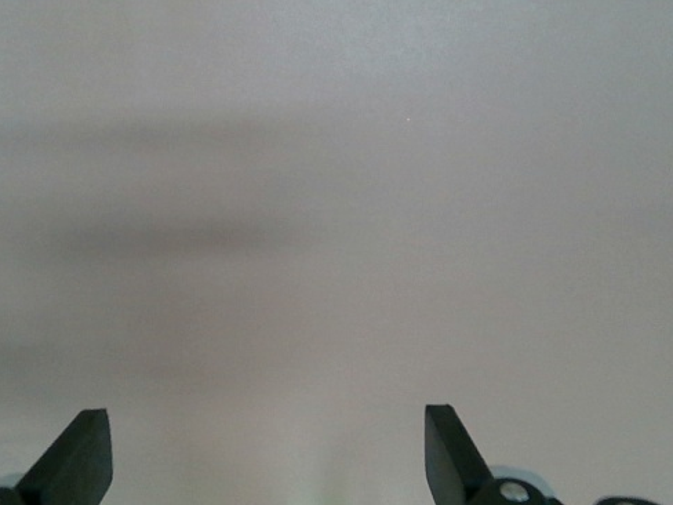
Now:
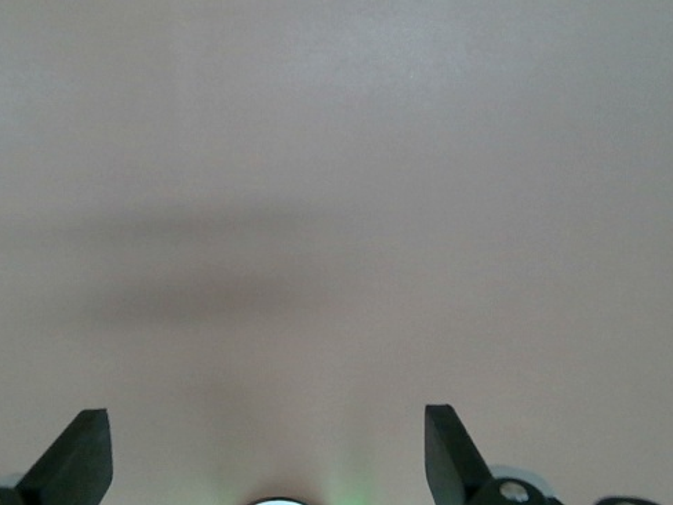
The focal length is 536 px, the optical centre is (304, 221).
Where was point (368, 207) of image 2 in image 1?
[352, 260]
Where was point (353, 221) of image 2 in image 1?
[335, 274]
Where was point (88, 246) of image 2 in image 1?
[36, 292]
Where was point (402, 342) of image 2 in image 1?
[381, 400]
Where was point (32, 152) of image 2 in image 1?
out of view
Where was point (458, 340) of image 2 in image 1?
[441, 398]
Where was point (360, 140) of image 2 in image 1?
[346, 187]
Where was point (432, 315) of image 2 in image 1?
[415, 373]
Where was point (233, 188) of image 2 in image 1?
[201, 235]
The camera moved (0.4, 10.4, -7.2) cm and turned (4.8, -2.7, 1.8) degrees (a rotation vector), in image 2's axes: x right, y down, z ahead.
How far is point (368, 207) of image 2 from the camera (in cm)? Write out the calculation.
In image 1: (352, 260)
Lens distortion: small
With the camera's turn undone = (352, 260) rotated by (-4.8, 2.7, -1.8) degrees = (380, 304)
Disparity in y = 304 - 207 = 97 px
Pixels from centre = 304 - 221 = 83 px
Depth = (focal length * move down - pixels from centre * move ahead) / disparity = (536 * 10.4 - 83 * (-7.2)) / 97 = (5574.4 - (-597.6)) / 97 = 6172 / 97 = 63.6 cm
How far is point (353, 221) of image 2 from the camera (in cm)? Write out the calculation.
In image 1: (335, 274)
Lens distortion: small
With the camera's turn undone = (335, 274) rotated by (-4.8, 2.7, -1.8) degrees = (363, 319)
Disparity in y = 319 - 221 = 98 px
Pixels from centre = 319 - 221 = 98 px
Depth = (focal length * move down - pixels from centre * move ahead) / disparity = (536 * 10.4 - 98 * (-7.2)) / 98 = (5574.4 - (-705.6)) / 98 = 6280 / 98 = 64.1 cm
